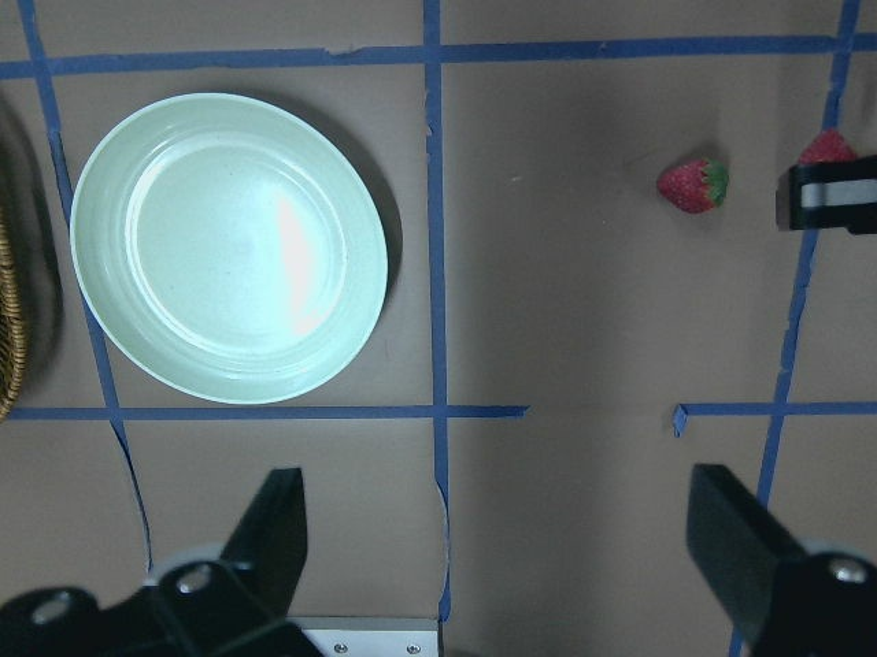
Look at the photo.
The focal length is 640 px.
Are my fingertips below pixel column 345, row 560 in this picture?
No.
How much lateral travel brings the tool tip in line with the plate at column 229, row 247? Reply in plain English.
6 in to the left, more or less.
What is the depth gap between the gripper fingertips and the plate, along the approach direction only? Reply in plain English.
I'd say 10 in.
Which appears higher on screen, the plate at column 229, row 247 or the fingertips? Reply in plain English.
The plate at column 229, row 247 is higher in the image.
